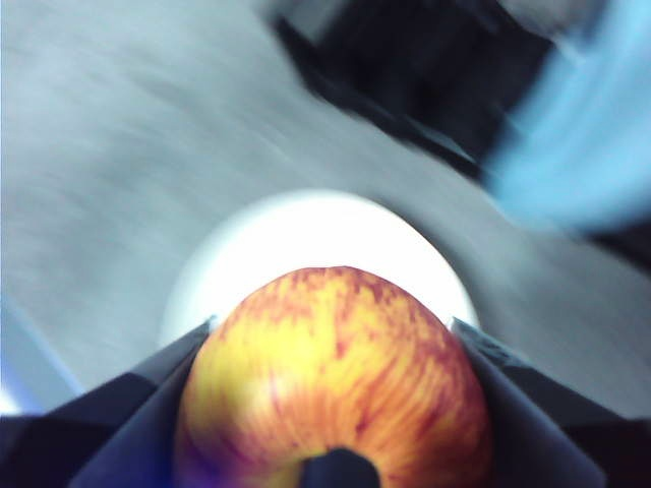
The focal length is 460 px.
Euclidean pixel [44, 472]–pixel [182, 445] (centimetres) = 3.1
range offset pixel [117, 244] behind pixel [483, 48] (centimetres) = 5.3
pixel [200, 464] vs pixel [322, 171] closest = pixel [200, 464]
depth gap pixel [587, 214] vs pixel [44, 472] (centimetres) = 11.8
pixel [182, 445] camera range (centimetres) = 9.1
est. distance pixel [322, 171] to pixel [200, 464] (centimetres) = 27.4
